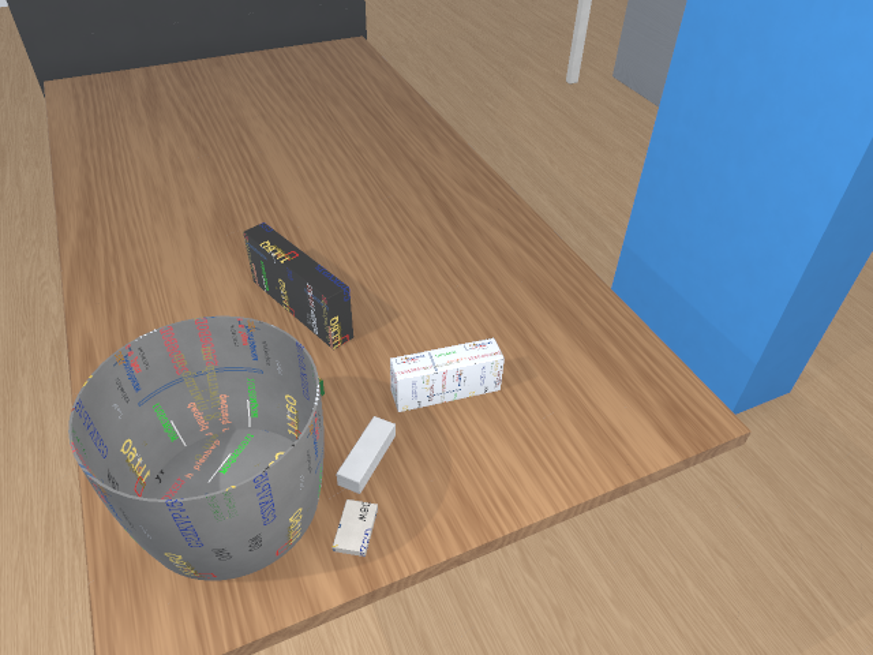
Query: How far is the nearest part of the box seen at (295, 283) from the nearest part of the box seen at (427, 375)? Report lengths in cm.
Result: 10.8 cm.
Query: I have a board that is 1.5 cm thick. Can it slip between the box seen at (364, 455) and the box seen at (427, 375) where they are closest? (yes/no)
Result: Yes.
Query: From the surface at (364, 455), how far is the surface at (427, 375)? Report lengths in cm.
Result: 12.0 cm.
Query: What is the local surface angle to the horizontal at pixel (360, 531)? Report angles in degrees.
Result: 1°.
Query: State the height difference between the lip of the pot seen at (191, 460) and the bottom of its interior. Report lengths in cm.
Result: 16.8 cm.
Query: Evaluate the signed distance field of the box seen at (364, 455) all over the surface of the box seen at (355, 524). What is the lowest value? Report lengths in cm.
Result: 1.4 cm.
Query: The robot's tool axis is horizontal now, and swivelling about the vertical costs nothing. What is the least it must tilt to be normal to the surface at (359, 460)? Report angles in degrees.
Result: 90°.
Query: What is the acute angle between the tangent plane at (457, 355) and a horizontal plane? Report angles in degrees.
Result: 0°.
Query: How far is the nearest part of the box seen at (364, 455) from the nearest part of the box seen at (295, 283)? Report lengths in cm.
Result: 14.6 cm.
